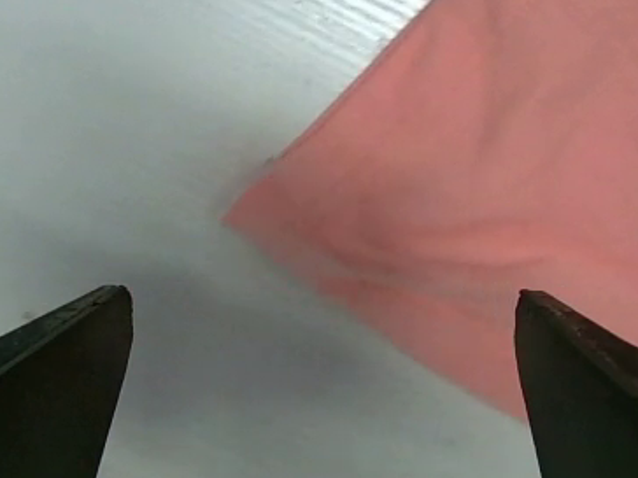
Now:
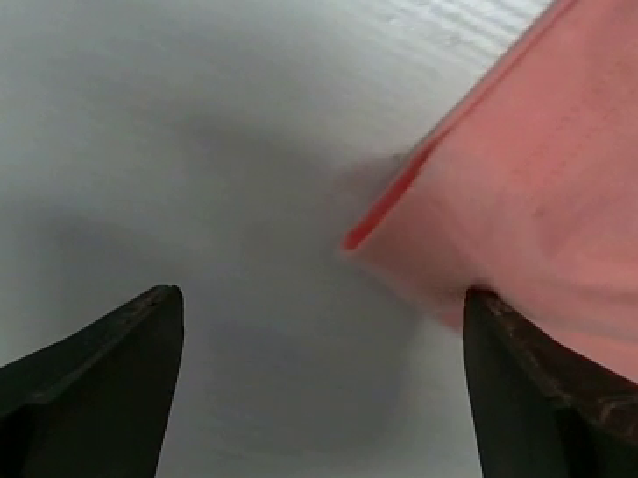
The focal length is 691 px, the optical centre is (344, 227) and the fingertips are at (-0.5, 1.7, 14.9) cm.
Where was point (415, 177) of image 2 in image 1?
[280, 174]
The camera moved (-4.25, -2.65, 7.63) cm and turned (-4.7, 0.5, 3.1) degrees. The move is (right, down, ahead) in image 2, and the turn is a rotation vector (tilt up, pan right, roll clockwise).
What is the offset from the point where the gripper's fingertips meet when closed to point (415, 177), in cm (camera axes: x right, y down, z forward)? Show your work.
Match in image 1: (280, 174)
Lens distortion: small
Without the rotation = (280, 174) rotated by (4.7, -0.5, -3.1) degrees = (269, 120)
Shift in x = 269 - 415 = -146 px
Pixels from centre = 269 - 344 = -75 px
Depth = (focal length * move right - pixels from centre * move ahead) / shift = (691 * (-4.25) - (-75) * 7.63) / (-146) = (-2936.75 - (-572.25)) / (-146) = -2364.5 / (-146) = 16.2 cm
Right of the camera = (x - centre x) * depth / focal length = (415 - 344) * 16.2 / 691 = 1.7 cm
Down from the camera = (y - centre y) * depth / focal length = (177 - 227) * 16.2 / 691 = -1.2 cm
Offset = (right, down, depth) - fingertips = (1.7, -1.2, 16.2) - (-0.5, 1.7, 14.9) = (2.2, -2.9, 1.3) cm
Between the fingers? no
